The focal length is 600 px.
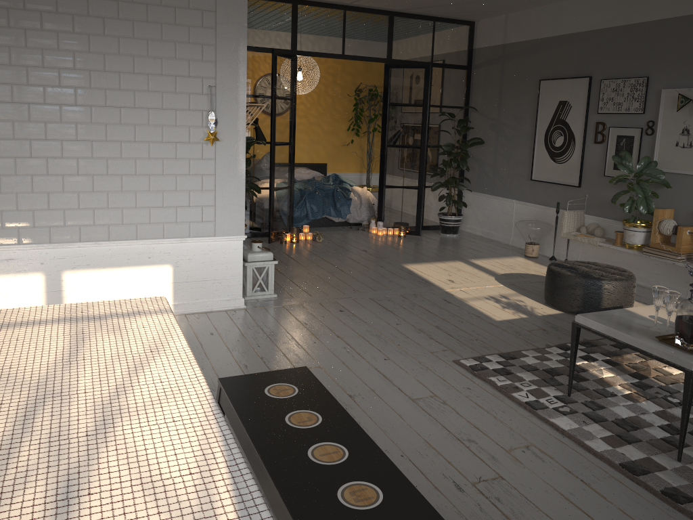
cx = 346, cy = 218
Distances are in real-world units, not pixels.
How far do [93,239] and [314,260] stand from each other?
275 cm

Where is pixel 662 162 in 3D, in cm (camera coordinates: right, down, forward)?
(308, -55, 584)

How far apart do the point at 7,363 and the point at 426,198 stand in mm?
7297

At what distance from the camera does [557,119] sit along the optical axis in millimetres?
7091

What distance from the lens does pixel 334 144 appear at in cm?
1083

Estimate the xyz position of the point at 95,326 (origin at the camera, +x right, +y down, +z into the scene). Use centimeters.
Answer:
(-87, 37, 207)

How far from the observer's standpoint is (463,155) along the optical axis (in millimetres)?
7970

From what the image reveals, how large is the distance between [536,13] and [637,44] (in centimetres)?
164

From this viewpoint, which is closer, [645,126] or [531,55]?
[645,126]

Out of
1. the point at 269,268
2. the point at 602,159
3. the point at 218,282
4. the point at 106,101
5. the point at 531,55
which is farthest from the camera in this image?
the point at 531,55

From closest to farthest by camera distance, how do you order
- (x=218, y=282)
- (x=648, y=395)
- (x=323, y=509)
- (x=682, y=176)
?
(x=323, y=509), (x=648, y=395), (x=218, y=282), (x=682, y=176)

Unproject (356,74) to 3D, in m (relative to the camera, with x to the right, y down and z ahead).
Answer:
(0.19, -2.60, 10.78)

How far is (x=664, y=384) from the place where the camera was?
11.9 ft

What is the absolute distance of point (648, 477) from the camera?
2652mm

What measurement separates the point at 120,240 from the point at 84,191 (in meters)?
0.43

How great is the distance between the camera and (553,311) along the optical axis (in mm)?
5090

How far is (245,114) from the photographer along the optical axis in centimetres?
459

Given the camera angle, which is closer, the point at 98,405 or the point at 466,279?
the point at 98,405

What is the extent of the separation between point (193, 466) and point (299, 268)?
495 cm

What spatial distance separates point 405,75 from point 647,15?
3022mm

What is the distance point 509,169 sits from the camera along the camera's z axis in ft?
26.0

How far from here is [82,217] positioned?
13.9ft

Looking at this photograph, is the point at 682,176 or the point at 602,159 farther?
the point at 602,159
